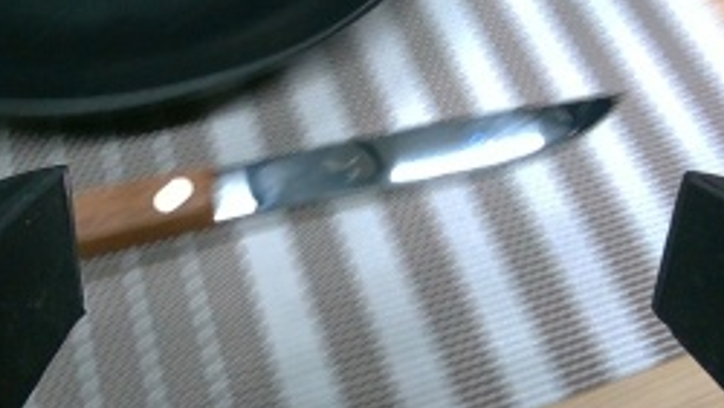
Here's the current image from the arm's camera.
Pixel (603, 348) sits 14.3 cm from the camera.
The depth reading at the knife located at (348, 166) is 15.3 cm.
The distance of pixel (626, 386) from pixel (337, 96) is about 9.5 cm.
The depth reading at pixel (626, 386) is 14.1 cm.
